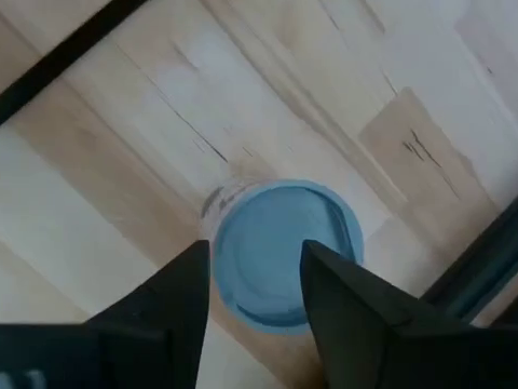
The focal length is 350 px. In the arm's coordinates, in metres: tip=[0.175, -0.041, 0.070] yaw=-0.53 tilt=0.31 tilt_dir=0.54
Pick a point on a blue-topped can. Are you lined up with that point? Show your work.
Blue-topped can: at (284, 254)
Where the gripper would land: (241, 239)
Offset right in the picture ≈ 0.018 m
Offset up in the picture ≈ -0.008 m
Picture right, in the arm's axes = (cos(yaw), sin(yaw)) = (cos(-0.53), sin(-0.53)) = (0.863, -0.506)
Picture up, in the arm's axes = (-sin(yaw), cos(yaw)) = (0.506, 0.863)
Move = offset right · picture right + offset up · picture up = 0.018 · (0.863, -0.506) + (-0.008) · (0.506, 0.863) = (0.011, -0.016) m
New position = tip + move = (0.175, -0.041) + (0.011, -0.016) = (0.186, -0.057) m
Distance to move = √(0.011² + (-0.016)²) = 0.019 m
Lined up (within 0.02 m)? 0.019 < 0.02, so yes
